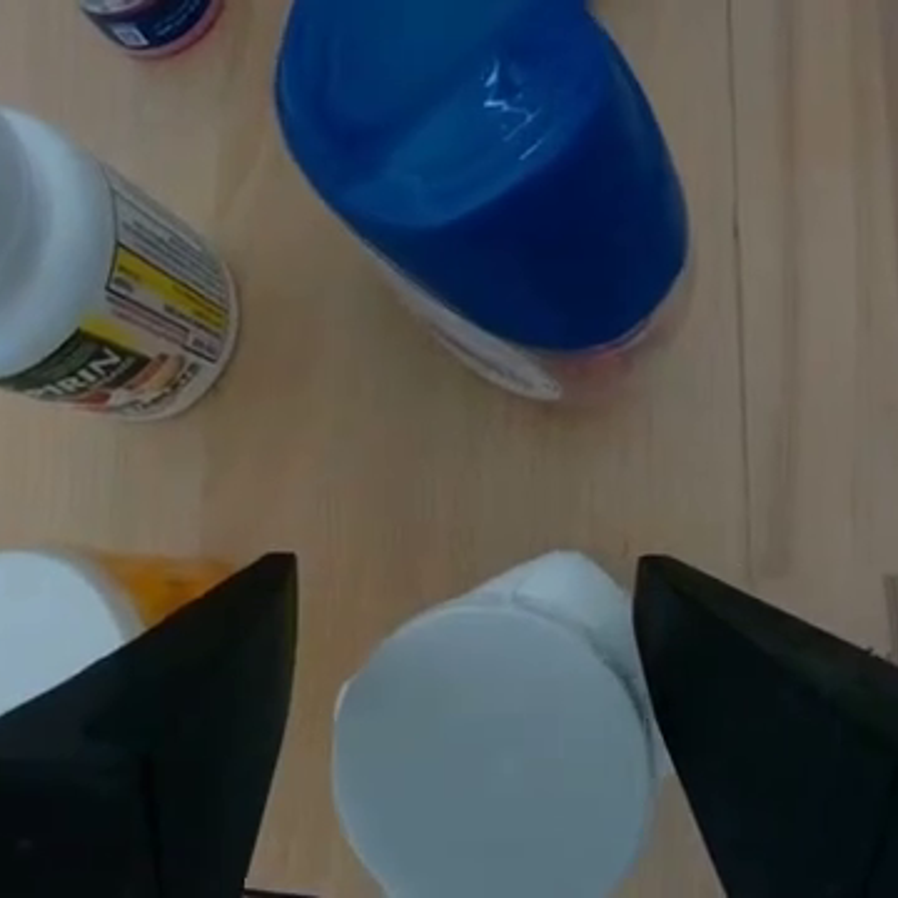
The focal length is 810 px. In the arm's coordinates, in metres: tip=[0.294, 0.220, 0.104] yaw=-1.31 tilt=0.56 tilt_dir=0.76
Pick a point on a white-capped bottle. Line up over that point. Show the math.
White-capped bottle: at (492, 747)
Spot straight below the gripper: (484, 597)
Gap right in the image ≈ 0.003 m
Gap up in the image ≈ -0.017 m
Image right, in the arm's axes = (cos(yaw), sin(yaw)) = (cos(-1.31), sin(-1.31)) = (0.258, -0.966)
Image up, in the arm's axes = (-sin(yaw), cos(yaw)) = (0.966, 0.258)
Move = gap right · image right + gap up · image up = 0.003 · (0.258, -0.966) + (-0.017) · (0.966, 0.258) = (-0.016, -0.007) m
Target = tip + move = (0.294, 0.220) + (-0.016, -0.007) = (0.278, 0.213) m
Distance to move = √((-0.016)² + (-0.007)²) = 0.017 m
Lined up already (within 0.02 m)? 0.017 < 0.02, so yes
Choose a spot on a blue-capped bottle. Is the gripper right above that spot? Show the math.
Blue-capped bottle: at (492, 173)
Spot straight below the gripper: (484, 597)
Gap right in the image ≈ 0.006 m
Gap up in the image ≈ 0.049 m
Image right, in the arm's axes = (cos(yaw), sin(yaw)) = (cos(-1.31), sin(-1.31)) = (0.258, -0.966)
Image up, in the arm's axes = (-sin(yaw), cos(yaw)) = (0.966, 0.258)
Move = gap right · image right + gap up · image up = 0.006 · (0.258, -0.966) + 0.049 · (0.966, 0.258) = (0.049, 0.007) m
Target = tip + move = (0.294, 0.220) + (0.049, 0.007) = (0.343, 0.227) m
Distance to move = √(0.049² + 0.007²) = 0.049 m
Lined up (within 0.02 m)? 0.049 ≥ 0.02, so no
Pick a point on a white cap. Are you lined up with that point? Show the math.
White cap: at (18, 642)
Spot straight below the gripper: (484, 597)
Gap right in the image ≈ -0.078 m
Gap up in the image ≈ -0.008 m
Image right, in the arm's axes = (cos(yaw), sin(yaw)) = (cos(-1.31), sin(-1.31)) = (0.258, -0.966)
Image up, in the arm's axes = (-sin(yaw), cos(yaw)) = (0.966, 0.258)
Move = gap right · image right + gap up · image up = -0.078 · (0.258, -0.966) + (-0.008) · (0.966, 0.258) = (-0.028, 0.073) m
Target = tip + move = (0.294, 0.220) + (-0.028, 0.073) = (0.266, 0.293) m
Distance to move = √((-0.028)² + 0.073²) = 0.078 m
Lined up (within 0.02 m)? 0.078 ≥ 0.02, so no
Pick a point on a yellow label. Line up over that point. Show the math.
Yellow label: at (170, 293)
Spot straight below the gripper: (484, 597)
Gap right in the image ≈ -0.073 m
Gap up in the image ≈ 0.061 m
Image right, in the arm's axes = (cos(yaw), sin(yaw)) = (cos(-1.31), sin(-1.31)) = (0.258, -0.966)
Image up, in the arm's axes = (-sin(yaw), cos(yaw)) = (0.966, 0.258)
Move = gap right · image right + gap up · image up = -0.073 · (0.258, -0.966) + 0.061 · (0.966, 0.258) = (0.040, 0.086) m
Target = tip + move = (0.294, 0.220) + (0.040, 0.086) = (0.334, 0.306) m
Distance to move = √(0.040² + 0.086²) = 0.095 m
Lined up already (within 0.02 m)? 0.095 ≥ 0.02, so no
